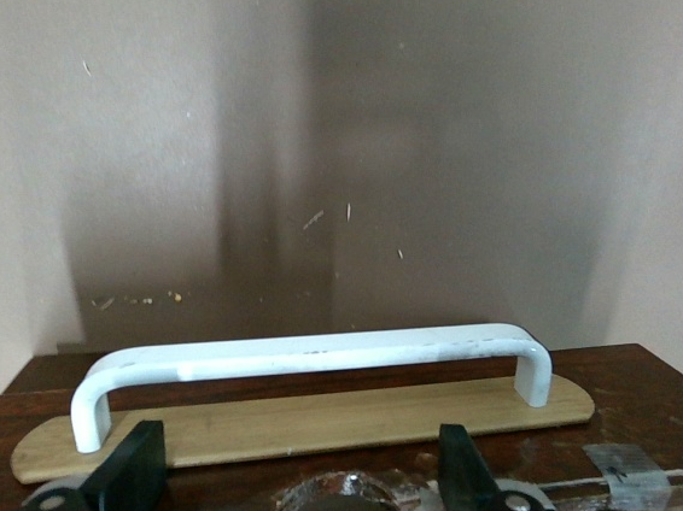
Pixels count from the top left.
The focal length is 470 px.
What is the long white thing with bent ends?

It is a white bar-shaped handle, like one from a drawer or door.

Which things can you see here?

A white handle, a pale wooden board, a dark brown wooden surface, black gripper fingers, clear tape and a scuffed wall.

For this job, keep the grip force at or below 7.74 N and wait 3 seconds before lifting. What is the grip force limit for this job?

The grip force limit is 7.74 N.

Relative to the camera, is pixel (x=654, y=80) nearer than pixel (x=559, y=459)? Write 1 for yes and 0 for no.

0

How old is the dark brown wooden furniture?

The photo can't tell me that.

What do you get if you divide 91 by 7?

Dividing 91 by 7 gives 13.

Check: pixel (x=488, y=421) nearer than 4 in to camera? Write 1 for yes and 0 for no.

0

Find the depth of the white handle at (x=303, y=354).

~6.3 in

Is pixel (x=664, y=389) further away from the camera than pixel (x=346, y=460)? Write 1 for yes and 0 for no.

1

